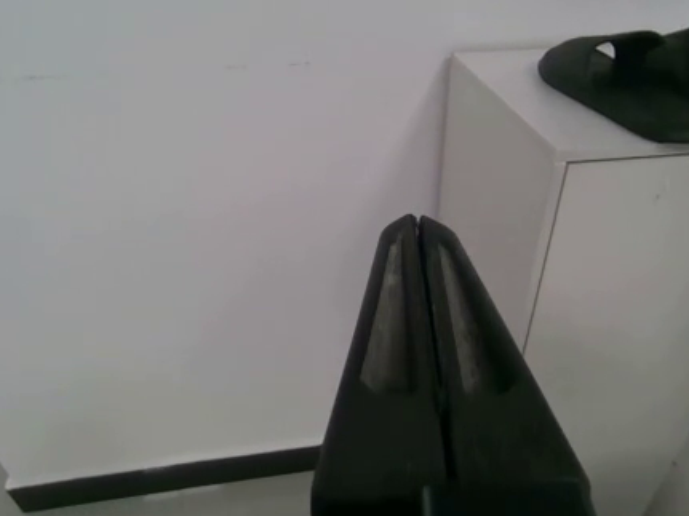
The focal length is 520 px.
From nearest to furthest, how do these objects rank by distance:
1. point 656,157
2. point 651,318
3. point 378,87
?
point 656,157 → point 651,318 → point 378,87

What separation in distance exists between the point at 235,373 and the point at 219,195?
1.065 feet

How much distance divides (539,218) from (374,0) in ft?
0.997

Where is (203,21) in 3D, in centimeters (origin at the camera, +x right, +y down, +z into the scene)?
(-14.3, -24.3, 54.1)

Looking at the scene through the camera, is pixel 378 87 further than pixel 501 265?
Yes

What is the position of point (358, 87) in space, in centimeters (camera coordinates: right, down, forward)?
(1.7, -19.7, 59.9)

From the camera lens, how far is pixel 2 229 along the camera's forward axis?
0.650 metres

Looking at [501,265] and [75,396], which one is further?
[75,396]

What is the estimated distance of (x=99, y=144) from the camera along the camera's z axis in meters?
0.603

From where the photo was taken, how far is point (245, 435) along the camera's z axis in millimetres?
947

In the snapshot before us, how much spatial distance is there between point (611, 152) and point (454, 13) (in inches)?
11.05

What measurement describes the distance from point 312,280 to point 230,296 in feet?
0.386

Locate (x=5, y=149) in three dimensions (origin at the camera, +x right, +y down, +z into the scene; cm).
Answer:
(-37.4, -12.0, 59.5)

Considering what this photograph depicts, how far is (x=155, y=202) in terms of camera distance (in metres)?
0.654

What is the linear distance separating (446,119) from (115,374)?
0.617 m

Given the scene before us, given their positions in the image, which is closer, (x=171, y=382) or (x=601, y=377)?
(x=601, y=377)

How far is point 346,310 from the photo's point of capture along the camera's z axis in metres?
0.793

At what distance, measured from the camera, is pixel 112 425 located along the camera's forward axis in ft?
2.906

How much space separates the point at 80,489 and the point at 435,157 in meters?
0.855

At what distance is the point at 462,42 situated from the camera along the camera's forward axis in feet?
1.912

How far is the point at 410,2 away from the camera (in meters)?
0.551

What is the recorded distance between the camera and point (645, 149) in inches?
14.68

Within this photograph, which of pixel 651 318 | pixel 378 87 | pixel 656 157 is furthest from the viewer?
pixel 378 87
